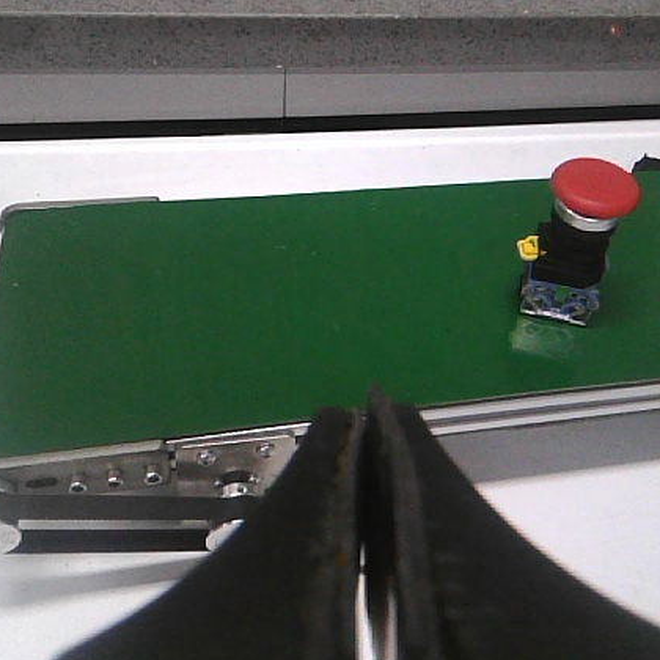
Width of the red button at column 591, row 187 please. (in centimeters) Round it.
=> Probably around 4 centimeters.
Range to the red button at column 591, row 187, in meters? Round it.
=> Roughly 0.34 meters.
